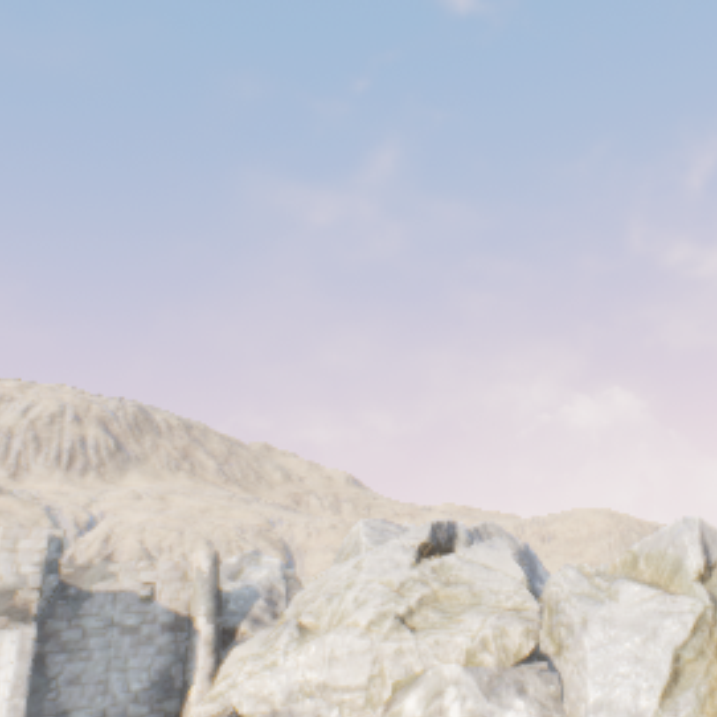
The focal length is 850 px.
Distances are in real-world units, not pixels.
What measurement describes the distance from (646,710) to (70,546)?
186ft

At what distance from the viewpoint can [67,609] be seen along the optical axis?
35.3 metres

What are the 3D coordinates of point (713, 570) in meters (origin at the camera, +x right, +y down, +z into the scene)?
(13.13, 7.80, 30.17)

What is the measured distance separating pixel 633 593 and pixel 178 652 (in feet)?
56.9

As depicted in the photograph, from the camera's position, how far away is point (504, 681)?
30377 millimetres

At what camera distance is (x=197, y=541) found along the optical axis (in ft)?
237

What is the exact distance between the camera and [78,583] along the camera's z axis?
35.7 m

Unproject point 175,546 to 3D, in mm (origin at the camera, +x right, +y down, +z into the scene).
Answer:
(-12339, 13705, 71416)

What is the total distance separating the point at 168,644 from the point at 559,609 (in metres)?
14.8

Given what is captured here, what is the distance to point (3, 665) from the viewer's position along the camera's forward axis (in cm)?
3111

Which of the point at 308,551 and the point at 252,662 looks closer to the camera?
the point at 252,662

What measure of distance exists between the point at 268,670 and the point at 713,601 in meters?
16.7

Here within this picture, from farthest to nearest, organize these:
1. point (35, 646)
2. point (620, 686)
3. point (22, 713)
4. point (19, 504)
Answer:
point (19, 504) → point (35, 646) → point (22, 713) → point (620, 686)

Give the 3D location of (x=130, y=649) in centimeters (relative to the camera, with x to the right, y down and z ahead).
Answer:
(-753, 1037, 3561)

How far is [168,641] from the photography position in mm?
36200

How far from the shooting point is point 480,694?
30.2 m

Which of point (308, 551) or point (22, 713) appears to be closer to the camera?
point (22, 713)

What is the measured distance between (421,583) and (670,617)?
11424 millimetres

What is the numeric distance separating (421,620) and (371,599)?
87.4 inches

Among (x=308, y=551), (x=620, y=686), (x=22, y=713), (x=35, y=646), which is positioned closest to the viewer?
(x=620, y=686)

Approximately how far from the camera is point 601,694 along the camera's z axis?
27666 mm

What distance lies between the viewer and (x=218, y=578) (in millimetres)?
37381
